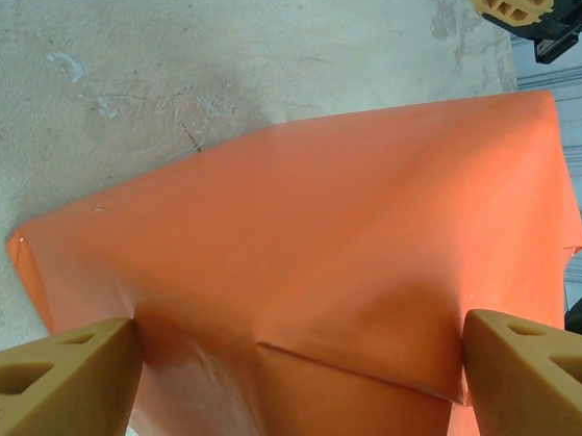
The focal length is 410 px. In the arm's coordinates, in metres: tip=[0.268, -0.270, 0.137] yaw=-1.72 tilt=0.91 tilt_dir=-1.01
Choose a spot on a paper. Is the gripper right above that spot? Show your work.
Paper: at (318, 239)
Spot straight below the gripper: (296, 331)
Offset right in the picture ≈ -0.004 m
Offset up in the picture ≈ 0.022 m
Picture right, in the arm's axes = (cos(yaw), sin(yaw)) = (cos(-1.72), sin(-1.72)) = (-0.149, -0.989)
Picture up, in the arm's axes = (-sin(yaw), cos(yaw)) = (0.989, -0.149)
Move = offset right × picture right + offset up × picture up = -0.004 × (-0.149, -0.989) + 0.022 × (0.989, -0.149) = (0.022, 0.001) m
Goal = tip + move = (0.268, -0.270) + (0.022, 0.001) = (0.290, -0.269) m
Distance to move = √(0.022² + 0.001²) = 0.022 m
Lined up (within 0.02 m)? 0.022 ≥ 0.02, so no
